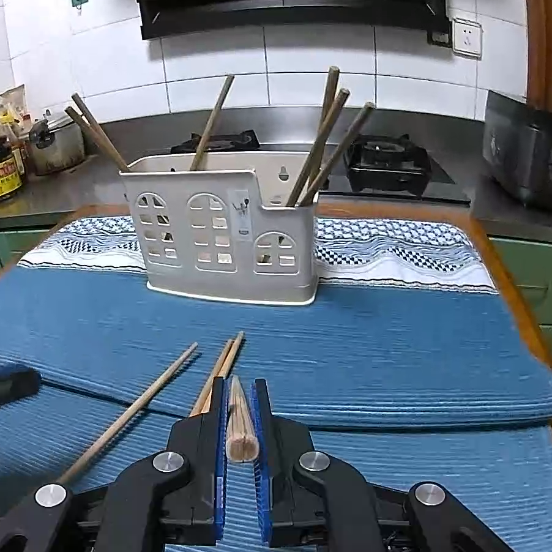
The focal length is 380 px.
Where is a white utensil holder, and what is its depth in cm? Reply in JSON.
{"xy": [216, 231], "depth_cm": 35.3}
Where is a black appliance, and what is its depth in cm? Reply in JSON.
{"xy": [542, 156], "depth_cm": 53.7}
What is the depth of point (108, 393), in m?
0.305
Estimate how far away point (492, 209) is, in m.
0.621
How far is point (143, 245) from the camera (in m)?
0.402
